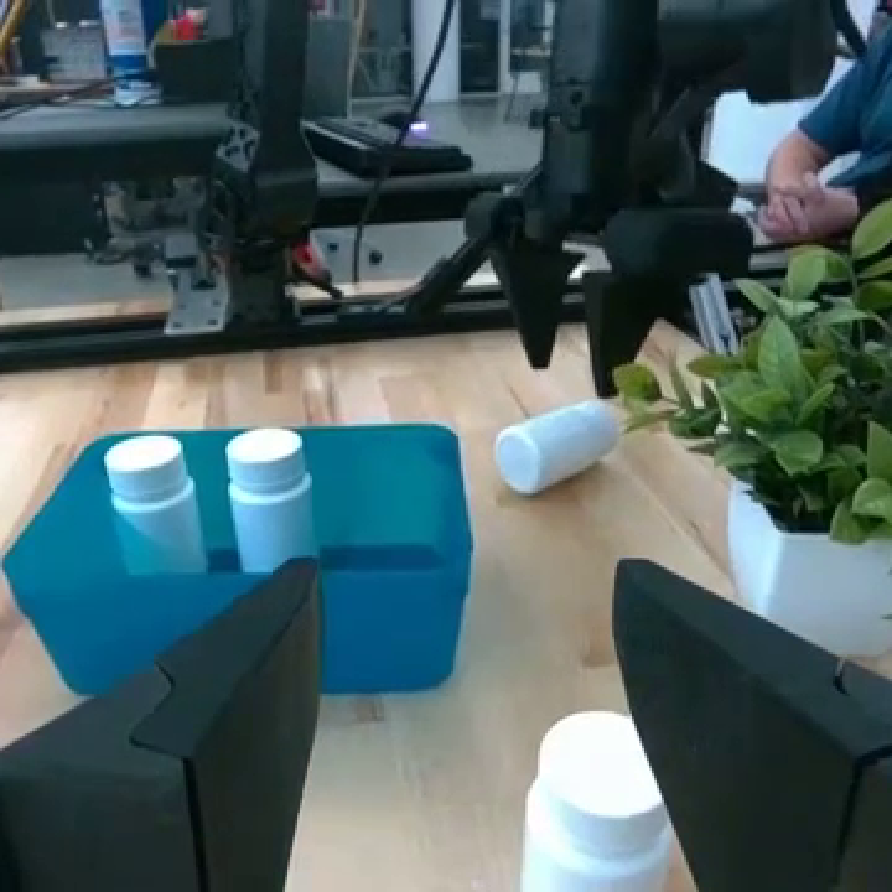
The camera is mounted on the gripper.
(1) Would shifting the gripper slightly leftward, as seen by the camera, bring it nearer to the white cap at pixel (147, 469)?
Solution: Yes.
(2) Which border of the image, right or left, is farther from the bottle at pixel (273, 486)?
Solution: Right.
